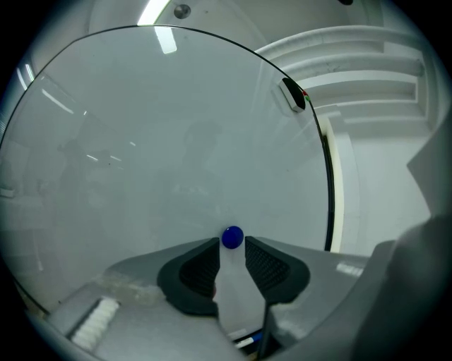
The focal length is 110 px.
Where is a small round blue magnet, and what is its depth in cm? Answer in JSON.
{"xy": [232, 237], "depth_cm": 11.5}
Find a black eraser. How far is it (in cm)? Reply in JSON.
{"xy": [293, 94], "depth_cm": 22.7}
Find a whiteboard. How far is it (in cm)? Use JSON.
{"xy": [177, 142], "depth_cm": 11.5}
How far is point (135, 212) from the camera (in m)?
0.088
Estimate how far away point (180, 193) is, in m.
0.110
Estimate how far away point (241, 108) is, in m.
0.163
